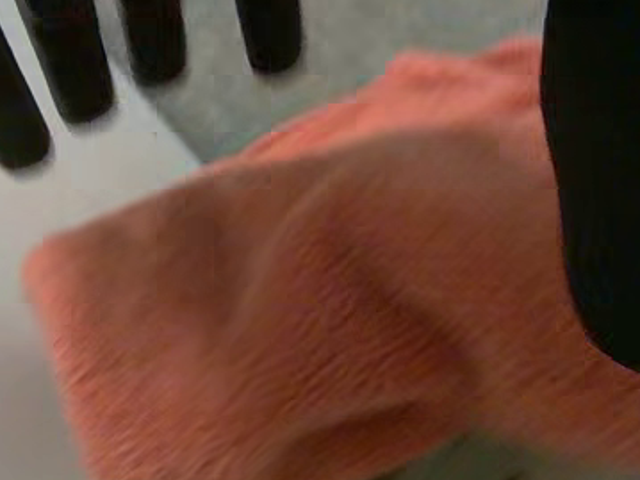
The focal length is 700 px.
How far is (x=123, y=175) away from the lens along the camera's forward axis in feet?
1.49

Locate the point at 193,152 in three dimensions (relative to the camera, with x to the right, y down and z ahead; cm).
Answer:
(-9.6, -6.5, 52.7)

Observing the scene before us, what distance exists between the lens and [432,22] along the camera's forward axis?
0.50 m

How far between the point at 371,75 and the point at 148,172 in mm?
172

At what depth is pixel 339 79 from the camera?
511mm

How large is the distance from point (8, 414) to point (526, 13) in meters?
0.41

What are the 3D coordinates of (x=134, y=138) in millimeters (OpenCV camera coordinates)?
(-128, -70, 478)

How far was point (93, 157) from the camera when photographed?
1.456 ft

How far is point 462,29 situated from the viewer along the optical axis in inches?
19.66

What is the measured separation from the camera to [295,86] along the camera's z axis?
0.51 m

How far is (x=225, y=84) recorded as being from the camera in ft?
1.69

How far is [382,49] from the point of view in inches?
19.84

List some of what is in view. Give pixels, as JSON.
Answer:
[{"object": "orange cloth", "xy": [307, 364]}]
